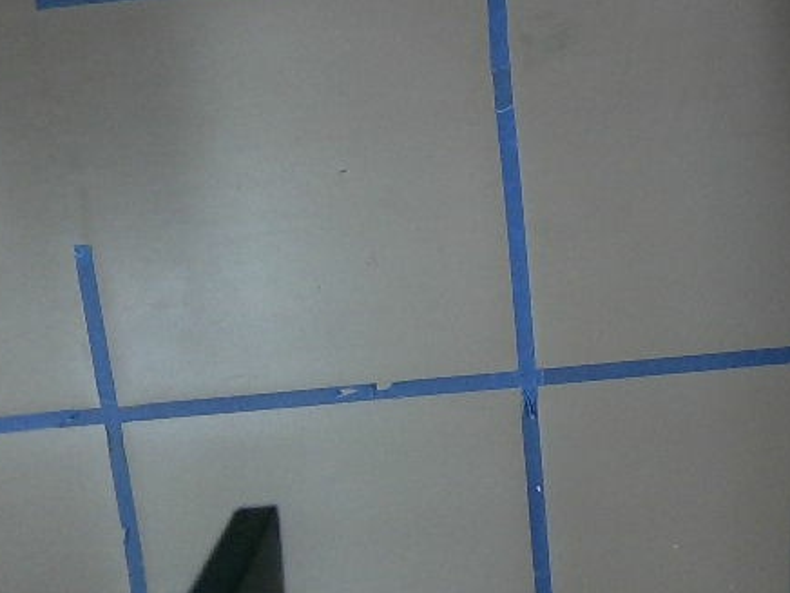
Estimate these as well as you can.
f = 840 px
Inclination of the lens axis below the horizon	74°
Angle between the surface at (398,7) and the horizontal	0°
